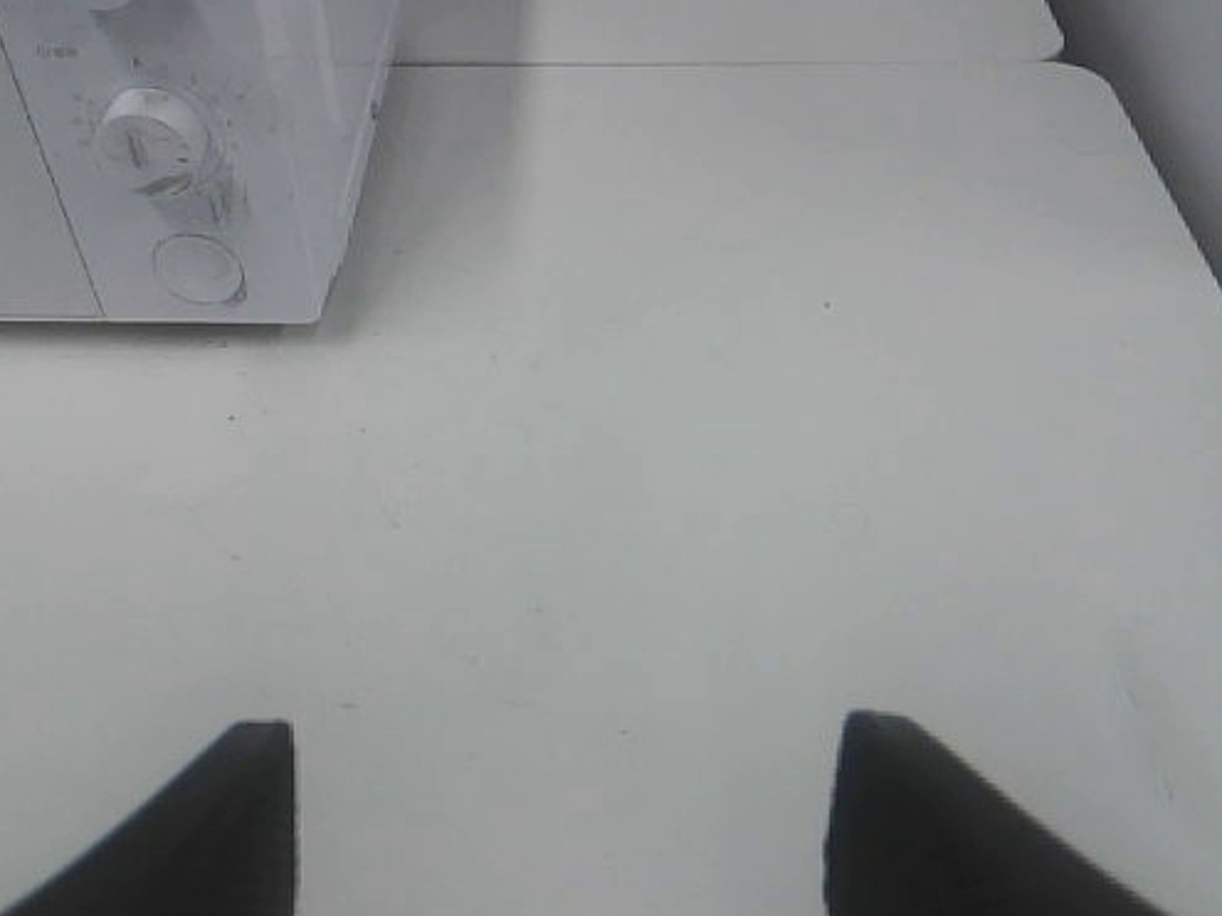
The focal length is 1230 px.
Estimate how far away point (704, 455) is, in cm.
49.3
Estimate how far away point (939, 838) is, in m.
0.094
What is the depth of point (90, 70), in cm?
44.4
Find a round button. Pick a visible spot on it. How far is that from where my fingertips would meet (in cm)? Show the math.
Where the fingertips would meet: at (564, 805), depth ≈ 12.0 cm
Round button: at (198, 267), depth ≈ 50.8 cm
Forward = object depth − fingertip depth = 50.8 − 12.0 = 38.8 cm
Right of the fingertips ≈ -15.0 cm
Down from the fingertips ≈ -12.0 cm
Distance = √(forward² + right² + down²) = √(38.8² + (-15.0)² + (-12.0)²) = 43.3 cm
